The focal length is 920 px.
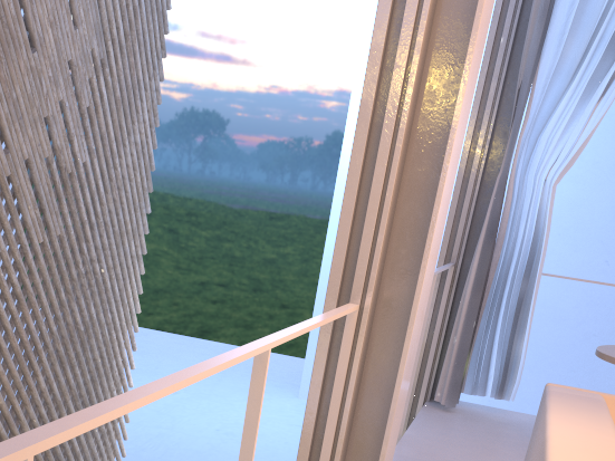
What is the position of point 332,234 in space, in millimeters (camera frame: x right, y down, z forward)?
(242, 67, 9927)

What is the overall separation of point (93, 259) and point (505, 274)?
2.17m

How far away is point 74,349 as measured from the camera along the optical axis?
4.73 m

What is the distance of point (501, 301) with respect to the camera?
11.3 feet

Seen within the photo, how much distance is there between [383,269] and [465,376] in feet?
5.95

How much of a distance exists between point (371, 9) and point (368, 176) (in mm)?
8398

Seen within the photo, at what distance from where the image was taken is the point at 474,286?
333 centimetres

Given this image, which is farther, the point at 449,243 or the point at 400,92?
the point at 449,243

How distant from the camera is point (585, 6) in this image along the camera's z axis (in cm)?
338

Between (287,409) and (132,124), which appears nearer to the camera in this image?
(132,124)

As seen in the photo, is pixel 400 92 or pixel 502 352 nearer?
pixel 400 92

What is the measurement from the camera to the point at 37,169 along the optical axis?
13.0 ft

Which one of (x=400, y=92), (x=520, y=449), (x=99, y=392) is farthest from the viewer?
(x=99, y=392)

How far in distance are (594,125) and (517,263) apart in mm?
462

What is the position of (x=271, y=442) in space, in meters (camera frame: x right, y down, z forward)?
(-0.28, 1.75, 7.99)

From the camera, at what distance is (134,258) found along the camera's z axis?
17.8 ft

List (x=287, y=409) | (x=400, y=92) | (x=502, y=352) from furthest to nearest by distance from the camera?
1. (x=287, y=409)
2. (x=502, y=352)
3. (x=400, y=92)

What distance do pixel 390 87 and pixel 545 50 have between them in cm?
194

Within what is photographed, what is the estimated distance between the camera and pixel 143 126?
5.31 metres

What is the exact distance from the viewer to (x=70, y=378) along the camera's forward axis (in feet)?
14.9

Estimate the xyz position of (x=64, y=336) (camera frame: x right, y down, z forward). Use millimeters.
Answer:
(-1145, 458, 4413)

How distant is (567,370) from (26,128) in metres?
6.86

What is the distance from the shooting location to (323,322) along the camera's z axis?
4.50 feet
